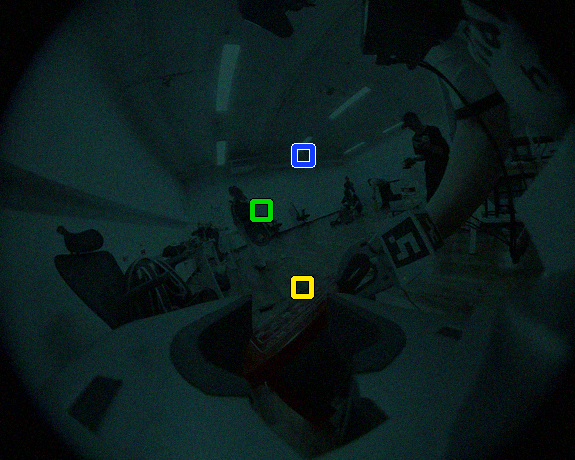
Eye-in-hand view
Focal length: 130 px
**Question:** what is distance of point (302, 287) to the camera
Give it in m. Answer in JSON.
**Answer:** {"estimate_m": 1.42}

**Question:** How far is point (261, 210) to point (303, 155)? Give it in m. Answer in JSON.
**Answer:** {"estimate_m": 3.04}

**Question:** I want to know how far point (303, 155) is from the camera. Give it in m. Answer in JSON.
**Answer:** {"estimate_m": 5.57}

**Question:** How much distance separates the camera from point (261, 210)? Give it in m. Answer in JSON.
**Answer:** {"estimate_m": 5.18}

